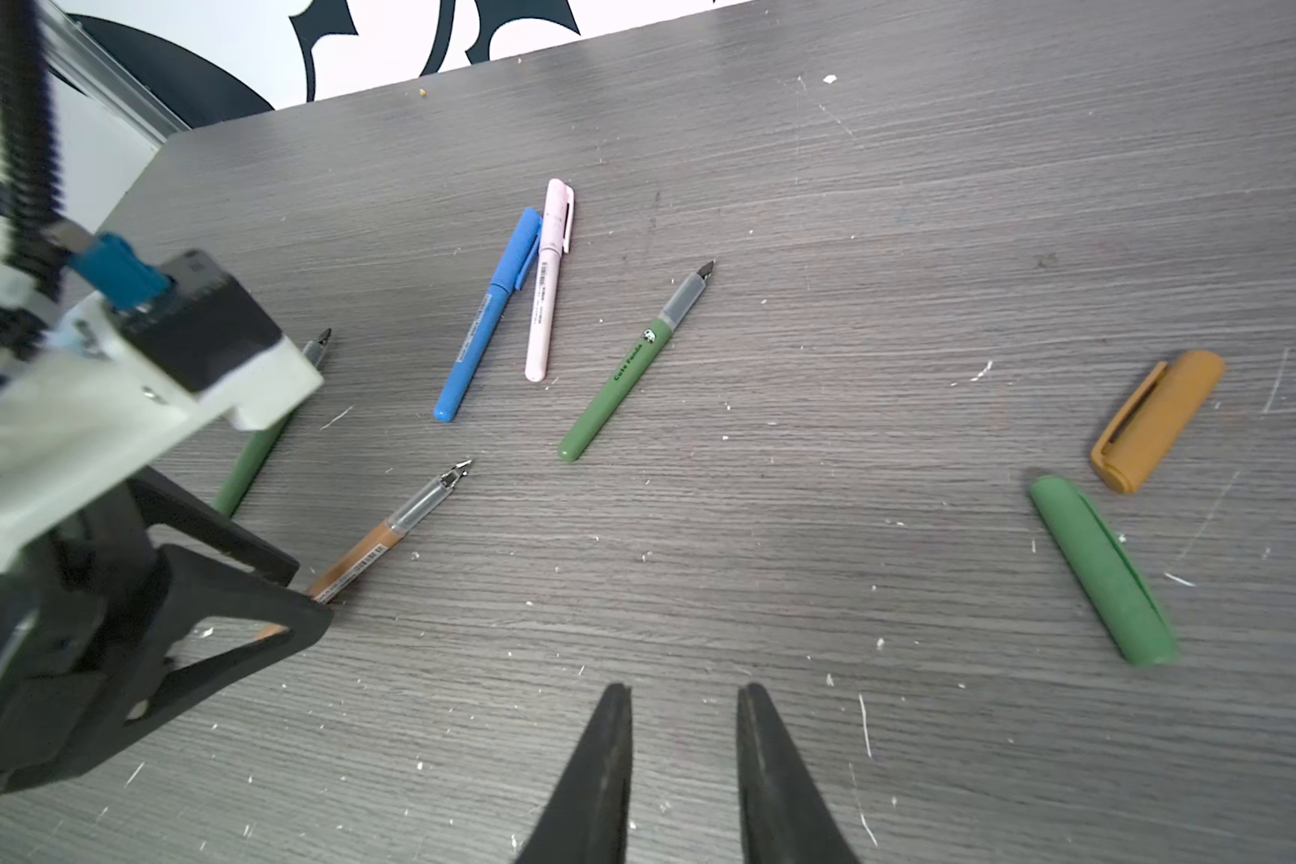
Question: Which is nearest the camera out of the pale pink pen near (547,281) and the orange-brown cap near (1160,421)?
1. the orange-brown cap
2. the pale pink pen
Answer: 1

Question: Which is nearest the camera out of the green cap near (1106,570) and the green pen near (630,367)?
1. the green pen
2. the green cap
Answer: 2

